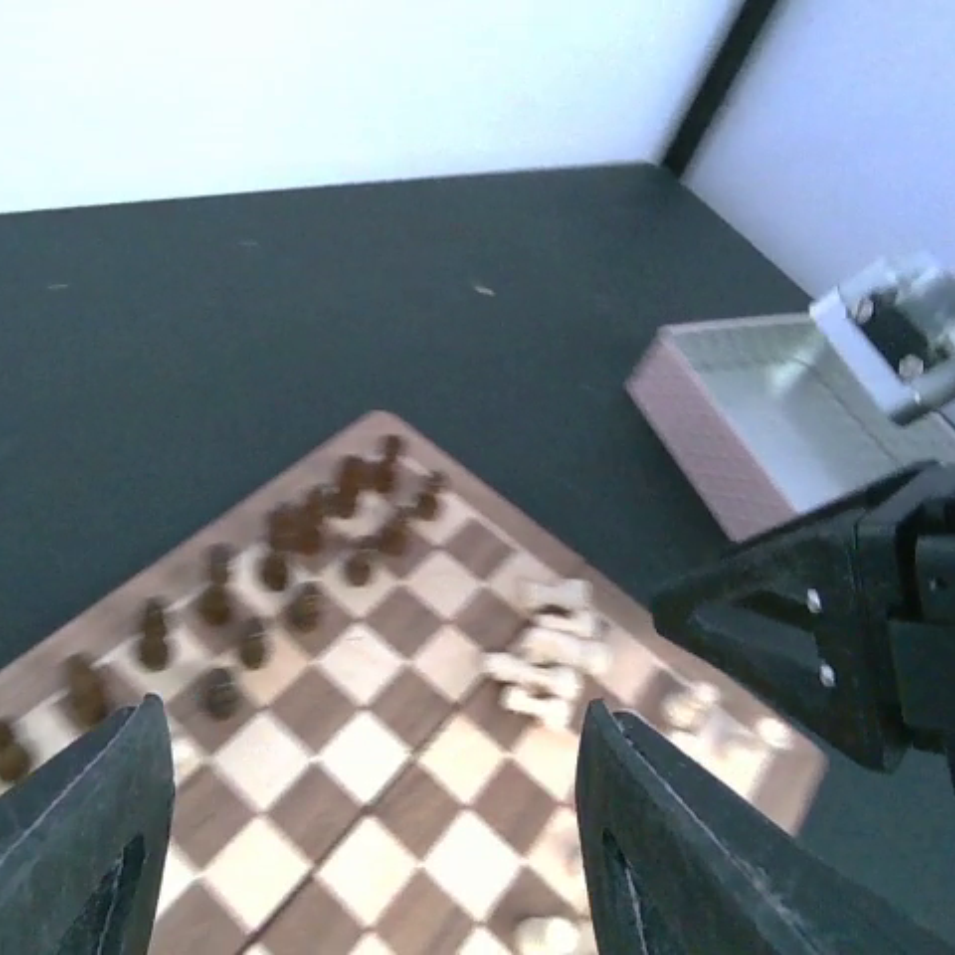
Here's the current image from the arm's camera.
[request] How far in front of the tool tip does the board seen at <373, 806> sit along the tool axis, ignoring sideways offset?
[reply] 0.15 m
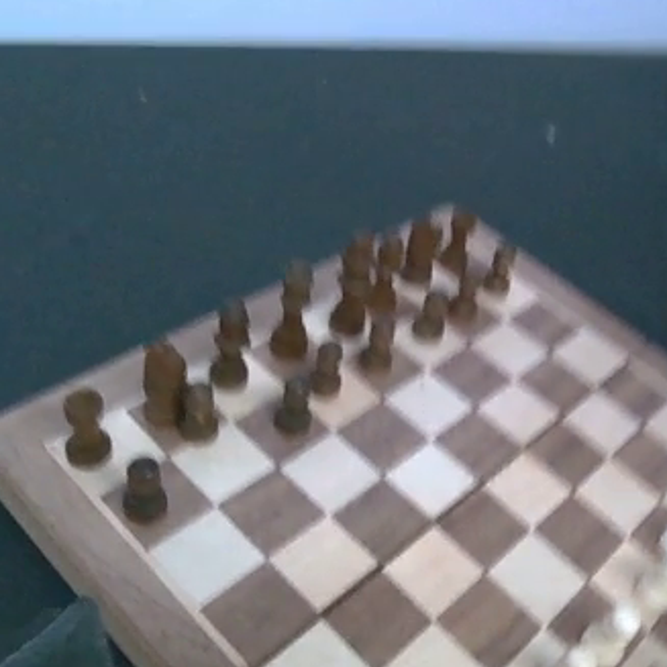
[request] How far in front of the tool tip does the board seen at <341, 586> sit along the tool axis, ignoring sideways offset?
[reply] 0.16 m
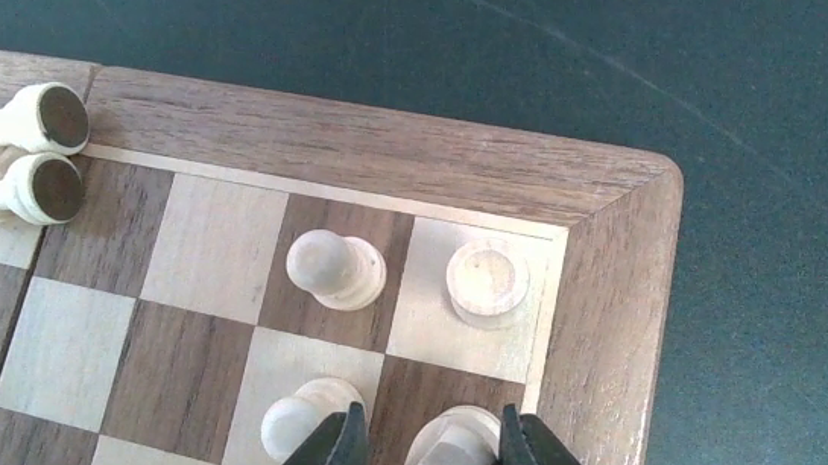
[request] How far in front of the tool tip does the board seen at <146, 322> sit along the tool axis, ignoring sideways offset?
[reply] 0.04 m
